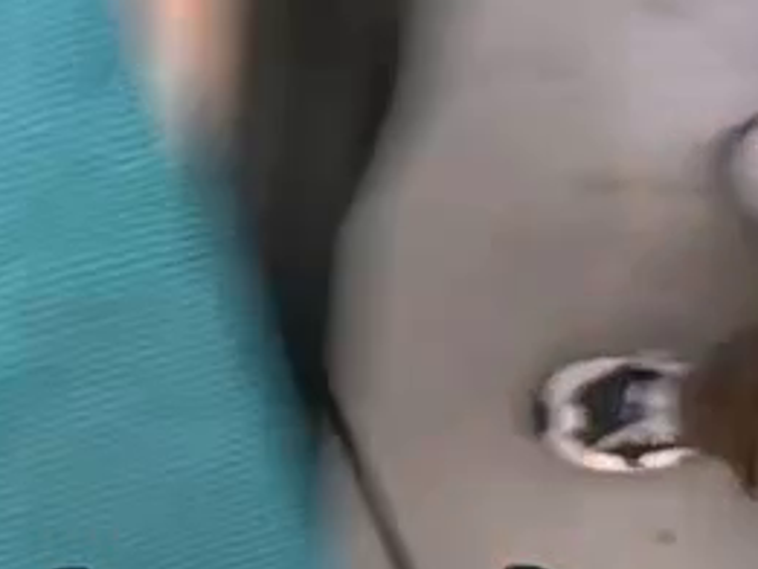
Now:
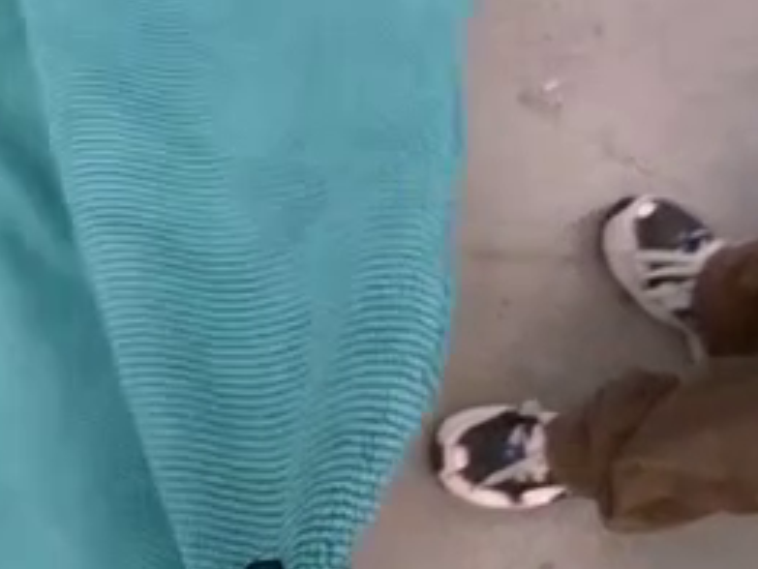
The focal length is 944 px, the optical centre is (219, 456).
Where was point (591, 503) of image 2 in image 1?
[724, 467]
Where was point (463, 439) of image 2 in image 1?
[577, 396]
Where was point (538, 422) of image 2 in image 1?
[663, 376]
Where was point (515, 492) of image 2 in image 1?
[632, 455]
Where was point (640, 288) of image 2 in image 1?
out of view
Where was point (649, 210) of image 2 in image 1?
out of view
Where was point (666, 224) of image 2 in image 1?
out of view
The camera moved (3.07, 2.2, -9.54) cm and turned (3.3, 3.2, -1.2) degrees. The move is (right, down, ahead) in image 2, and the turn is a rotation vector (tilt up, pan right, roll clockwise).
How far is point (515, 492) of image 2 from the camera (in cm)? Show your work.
Same point in image 1: (632, 455)
Lens distortion: small
Corrected for the turn = (632, 455) rotated by (-3.3, -3.2, 1.2) degrees = (571, 517)
Shift in x = 571 - 515 = 56 px
Pixels from centre = 571 - 219 = 352 px
Depth = (focal length · move right - pixels from centre · move ahead) / shift = (944 · 3.07 - 352 · (-9.54)) / 56 = (2898.08 - (-3358.08)) / 56 = 6256.16 / 56 = 111.7 cm
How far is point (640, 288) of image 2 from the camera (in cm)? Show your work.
Same point in image 1: out of view, so can't triangulate
Depth ≈ 111.4 cm
